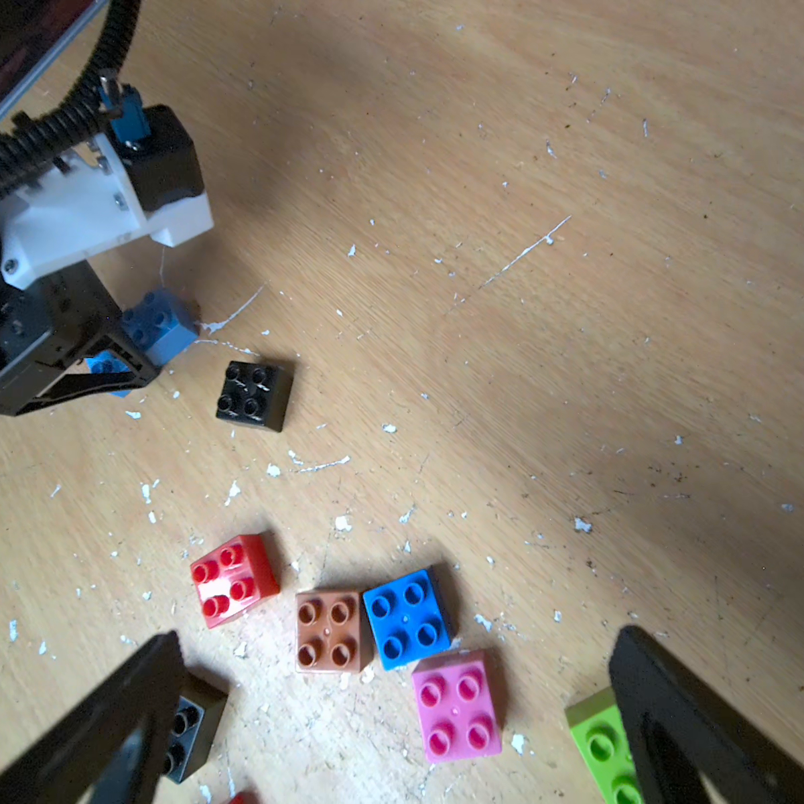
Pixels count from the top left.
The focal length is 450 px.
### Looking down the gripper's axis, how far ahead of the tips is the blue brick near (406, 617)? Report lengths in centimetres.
7.5 cm in the pointing direction.

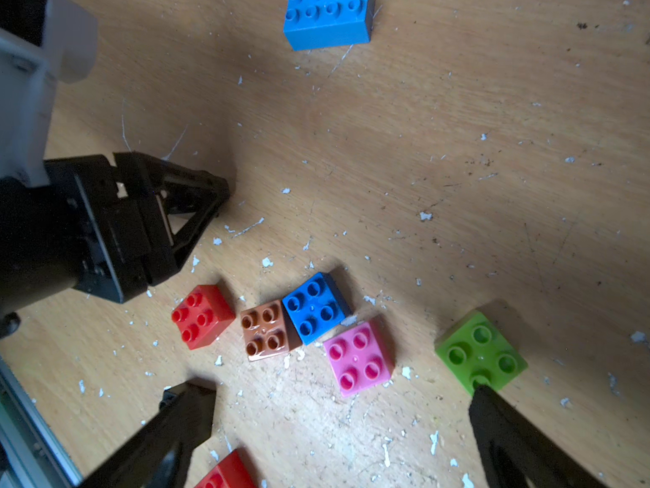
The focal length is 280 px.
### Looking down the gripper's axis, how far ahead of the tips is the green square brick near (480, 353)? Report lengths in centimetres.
4.4 cm in the pointing direction.

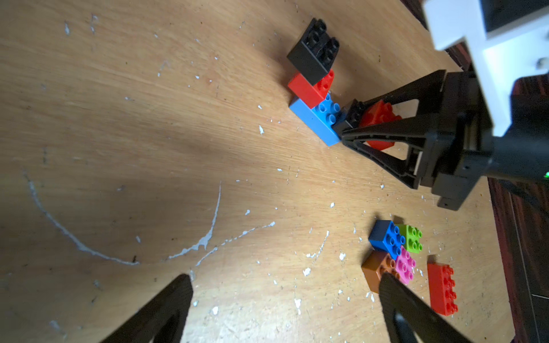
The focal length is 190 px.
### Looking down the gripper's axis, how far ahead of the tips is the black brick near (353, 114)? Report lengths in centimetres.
13.8 cm in the pointing direction.

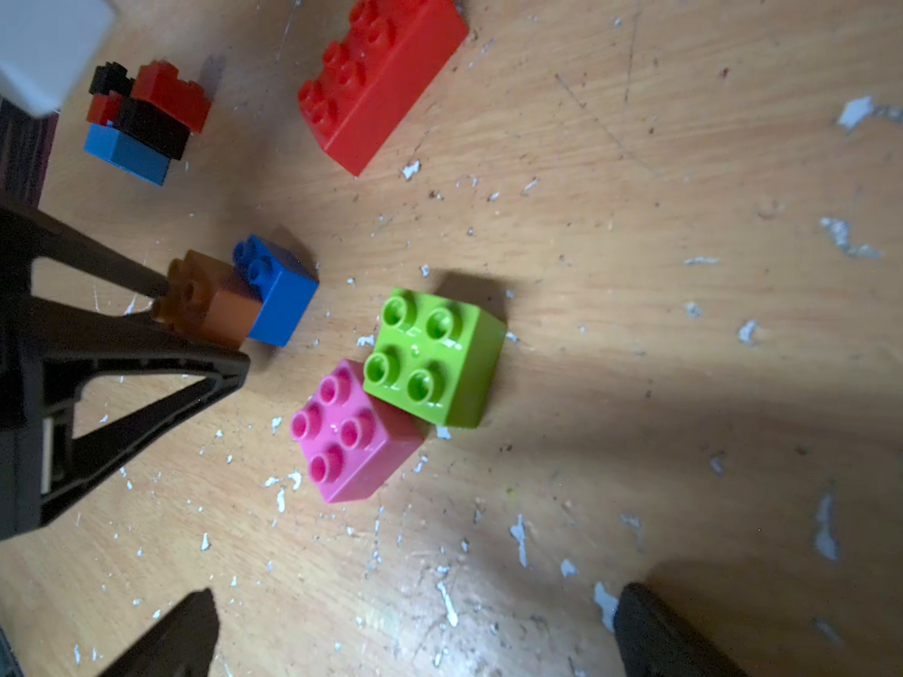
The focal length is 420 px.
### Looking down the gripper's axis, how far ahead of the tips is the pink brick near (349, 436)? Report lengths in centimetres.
4.3 cm in the pointing direction.

